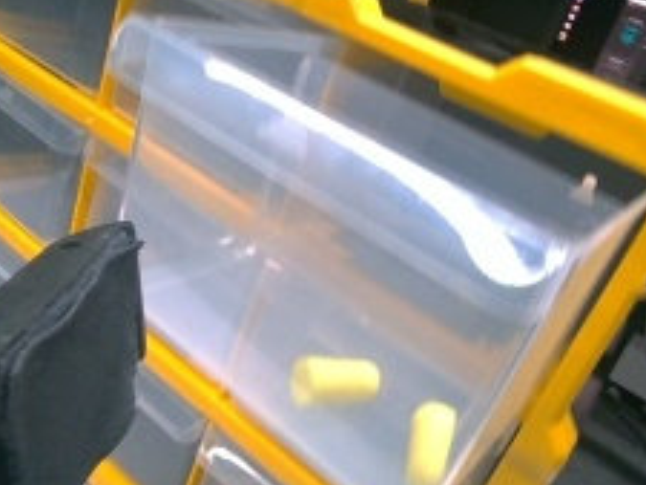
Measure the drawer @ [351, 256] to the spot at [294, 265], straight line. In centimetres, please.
Best guess: 1.6 cm.

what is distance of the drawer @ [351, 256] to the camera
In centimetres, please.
Its depth is about 13.9 cm.

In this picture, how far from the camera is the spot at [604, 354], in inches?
Close to 8.2 in.

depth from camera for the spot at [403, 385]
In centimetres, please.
Depth: 14.2 cm.

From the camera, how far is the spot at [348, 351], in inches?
Around 5.8 in.

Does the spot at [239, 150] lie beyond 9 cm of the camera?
yes

